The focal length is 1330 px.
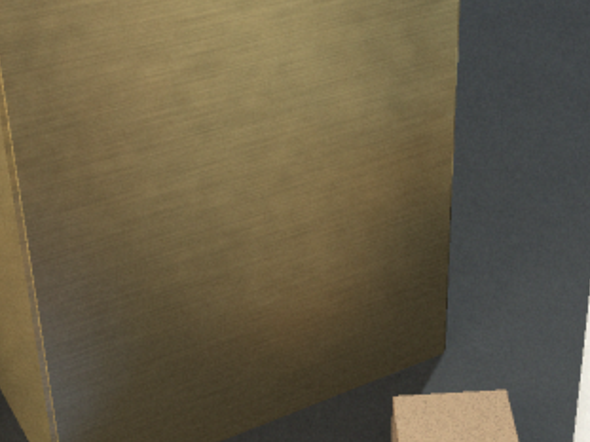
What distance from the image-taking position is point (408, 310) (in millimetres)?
1076

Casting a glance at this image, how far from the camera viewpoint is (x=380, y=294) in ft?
3.45

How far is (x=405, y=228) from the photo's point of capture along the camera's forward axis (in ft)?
3.37

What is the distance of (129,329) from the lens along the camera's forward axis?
950 millimetres

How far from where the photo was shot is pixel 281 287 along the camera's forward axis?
1.00 metres

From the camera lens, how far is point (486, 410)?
3.260 feet
